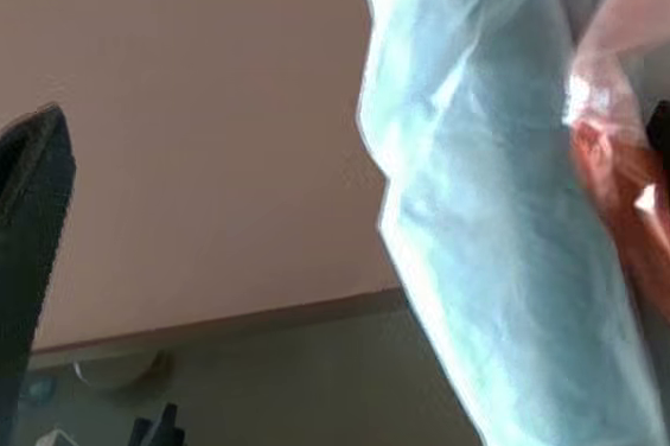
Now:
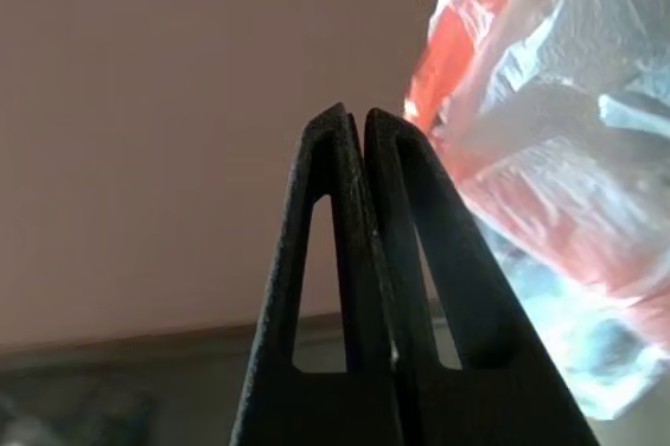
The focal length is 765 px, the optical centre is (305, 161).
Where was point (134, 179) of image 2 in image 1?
[168, 164]
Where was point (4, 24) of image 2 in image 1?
[0, 14]
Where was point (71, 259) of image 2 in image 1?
[118, 255]
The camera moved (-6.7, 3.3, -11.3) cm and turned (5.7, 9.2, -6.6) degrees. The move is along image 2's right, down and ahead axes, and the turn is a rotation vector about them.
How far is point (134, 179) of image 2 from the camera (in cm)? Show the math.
Same point in image 1: (168, 164)
Lens distortion: small
Without the rotation = (168, 164) rotated by (-5.7, -9.2, 6.6) degrees = (32, 218)
Shift in x = 32 - 134 = -102 px
Pixels from centre = 32 - 305 = -273 px
Depth = (focal length * move right - pixels from centre * move ahead) / shift = (765 * (-6.7) - (-273) * (-11.3)) / (-102) = (-5125.5 - 3084.9) / (-102) = -8210.4 / (-102) = 80.5 cm
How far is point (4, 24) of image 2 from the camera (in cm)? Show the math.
Same point in image 1: (0, 14)
Lens distortion: small
Without the rotation = (0, 14) rotated by (-5.7, -9.2, 6.6) degrees = (-130, 40)
Shift in x = -130 - 4 = -134 px
Pixels from centre = -130 - 305 = -435 px
Depth = (focal length * move right - pixels from centre * move ahead) / shift = (765 * (-6.7) - (-435) * (-11.3)) / (-134) = (-5125.5 - 4915.5) / (-134) = -10041 / (-134) = 74.9 cm
